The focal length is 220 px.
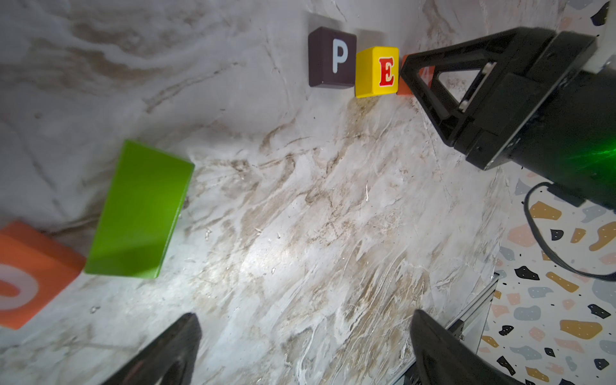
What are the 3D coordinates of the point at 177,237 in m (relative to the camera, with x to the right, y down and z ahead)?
(-0.075, 0.022, 0.127)

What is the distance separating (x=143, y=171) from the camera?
0.099 meters

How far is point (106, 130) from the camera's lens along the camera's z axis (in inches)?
3.96

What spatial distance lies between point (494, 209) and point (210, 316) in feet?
1.724

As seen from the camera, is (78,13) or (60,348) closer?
(78,13)

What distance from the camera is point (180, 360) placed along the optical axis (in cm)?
8.2

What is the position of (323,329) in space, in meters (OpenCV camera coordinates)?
(0.019, 0.126, 0.222)

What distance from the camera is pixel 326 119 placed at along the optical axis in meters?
0.165

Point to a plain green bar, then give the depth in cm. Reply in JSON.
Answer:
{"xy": [140, 210], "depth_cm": 10.2}

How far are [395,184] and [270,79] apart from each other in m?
0.163

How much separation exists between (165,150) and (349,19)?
0.150 metres

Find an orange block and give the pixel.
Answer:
[22, 272]

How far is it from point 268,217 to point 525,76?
0.161m

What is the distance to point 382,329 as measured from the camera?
0.289m

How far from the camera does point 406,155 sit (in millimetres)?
229

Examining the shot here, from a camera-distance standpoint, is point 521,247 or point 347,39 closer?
point 347,39

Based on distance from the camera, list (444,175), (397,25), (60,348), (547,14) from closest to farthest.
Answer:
(60,348) < (397,25) < (444,175) < (547,14)

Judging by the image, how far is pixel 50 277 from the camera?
90mm

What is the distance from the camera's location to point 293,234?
0.567ft
